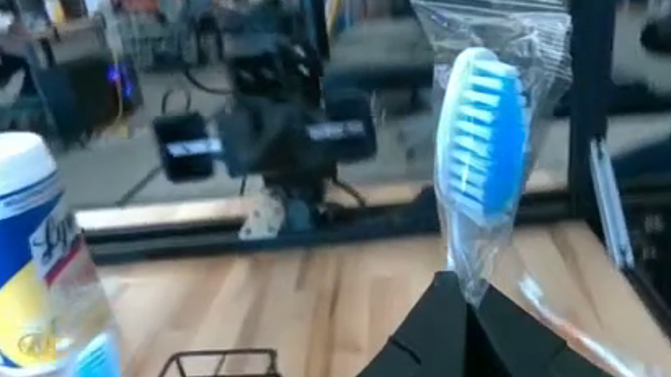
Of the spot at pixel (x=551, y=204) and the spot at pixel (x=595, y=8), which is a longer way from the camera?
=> The spot at pixel (x=551, y=204).
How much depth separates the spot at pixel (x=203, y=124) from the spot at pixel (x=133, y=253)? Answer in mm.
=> Around 244 mm.
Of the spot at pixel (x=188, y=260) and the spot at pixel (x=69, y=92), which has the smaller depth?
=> The spot at pixel (x=188, y=260).
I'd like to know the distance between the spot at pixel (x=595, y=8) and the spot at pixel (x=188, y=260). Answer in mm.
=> Around 574 mm.
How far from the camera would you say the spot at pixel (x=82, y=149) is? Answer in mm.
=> Around 4143 mm.
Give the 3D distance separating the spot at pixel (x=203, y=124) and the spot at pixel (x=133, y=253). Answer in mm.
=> Around 317 mm.
